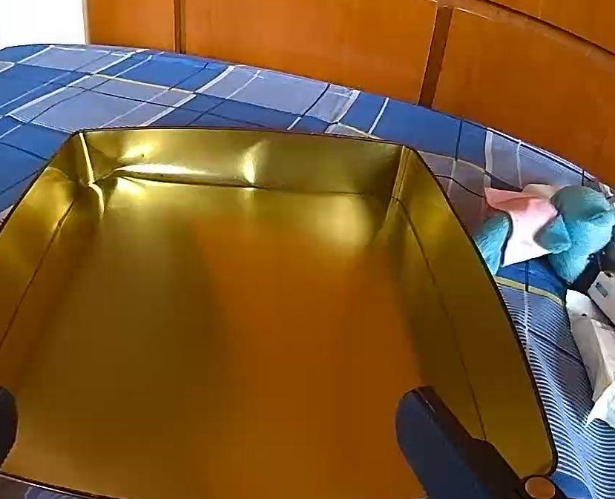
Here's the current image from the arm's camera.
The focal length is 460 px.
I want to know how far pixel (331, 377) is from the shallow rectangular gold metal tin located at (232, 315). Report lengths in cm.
6.9 centimetres
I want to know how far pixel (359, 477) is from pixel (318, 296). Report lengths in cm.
11.8 centimetres
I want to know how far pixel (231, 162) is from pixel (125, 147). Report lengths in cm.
8.7 centimetres
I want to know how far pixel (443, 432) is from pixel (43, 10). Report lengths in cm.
174.1 centimetres
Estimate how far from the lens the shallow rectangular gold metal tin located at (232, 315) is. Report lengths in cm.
26.4 centimetres
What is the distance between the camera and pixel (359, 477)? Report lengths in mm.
200 millimetres
